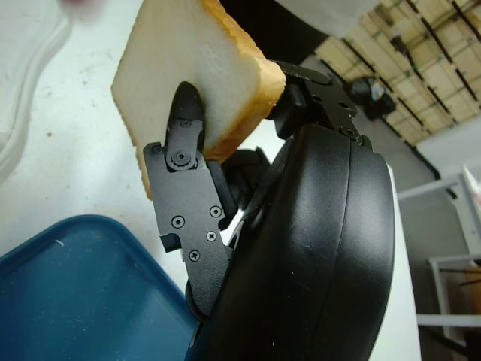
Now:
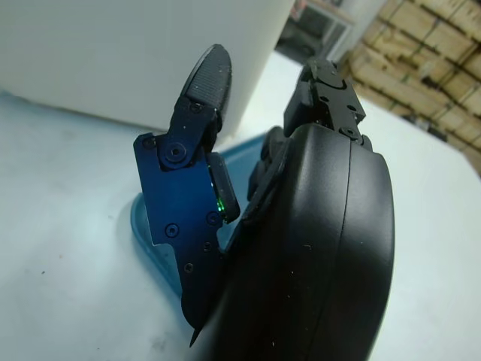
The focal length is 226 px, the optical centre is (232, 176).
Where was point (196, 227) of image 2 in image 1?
moved
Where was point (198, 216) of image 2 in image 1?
moved
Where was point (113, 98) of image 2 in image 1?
out of view
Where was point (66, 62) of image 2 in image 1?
out of view
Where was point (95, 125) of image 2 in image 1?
out of view
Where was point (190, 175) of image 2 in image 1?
moved
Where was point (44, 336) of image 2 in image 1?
out of view
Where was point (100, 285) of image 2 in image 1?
out of view
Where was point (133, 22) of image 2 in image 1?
out of view
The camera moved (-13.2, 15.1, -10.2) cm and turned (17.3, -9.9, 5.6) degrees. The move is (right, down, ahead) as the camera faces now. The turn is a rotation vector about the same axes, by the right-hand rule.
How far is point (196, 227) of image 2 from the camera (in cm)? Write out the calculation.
In image 1: it moved, so can't triangulate
Depth by eye: about 7.3 cm
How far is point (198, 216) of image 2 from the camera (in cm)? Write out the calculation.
In image 1: it moved, so can't triangulate
Depth by eye: about 7.4 cm
